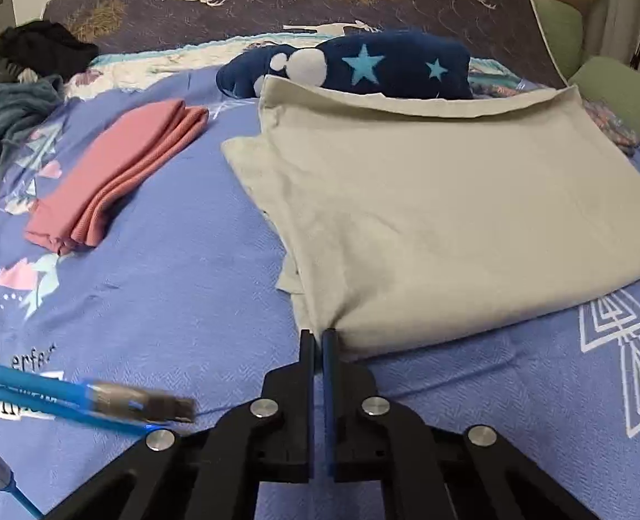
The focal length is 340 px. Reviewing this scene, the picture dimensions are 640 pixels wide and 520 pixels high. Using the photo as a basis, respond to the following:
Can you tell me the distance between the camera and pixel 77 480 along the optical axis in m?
0.111

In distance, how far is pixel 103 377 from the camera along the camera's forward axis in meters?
0.153

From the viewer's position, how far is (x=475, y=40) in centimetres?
88.0

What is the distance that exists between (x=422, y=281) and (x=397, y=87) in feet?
1.092

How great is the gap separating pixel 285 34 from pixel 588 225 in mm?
855

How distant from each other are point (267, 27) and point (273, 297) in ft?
3.254

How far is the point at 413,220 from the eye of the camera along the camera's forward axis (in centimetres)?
19.5

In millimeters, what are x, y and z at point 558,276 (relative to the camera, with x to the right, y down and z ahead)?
(139, 10, 165)

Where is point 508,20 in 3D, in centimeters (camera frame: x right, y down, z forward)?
(69.5, -87.8, 88.5)

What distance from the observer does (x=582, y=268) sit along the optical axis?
16.9cm

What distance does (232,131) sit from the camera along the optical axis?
322mm

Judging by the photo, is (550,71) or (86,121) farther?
(550,71)

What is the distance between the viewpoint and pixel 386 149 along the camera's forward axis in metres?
0.258

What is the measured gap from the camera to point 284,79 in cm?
29.1

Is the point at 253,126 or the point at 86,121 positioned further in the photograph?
the point at 86,121

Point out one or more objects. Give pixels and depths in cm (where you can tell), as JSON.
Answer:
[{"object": "blue bedspread", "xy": [156, 314], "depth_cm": 17.4}, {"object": "blue cable", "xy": [36, 382]}, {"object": "beige garment", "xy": [457, 208], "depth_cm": 20.5}]

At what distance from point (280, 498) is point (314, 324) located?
2.81 inches

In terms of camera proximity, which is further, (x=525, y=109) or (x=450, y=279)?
(x=525, y=109)
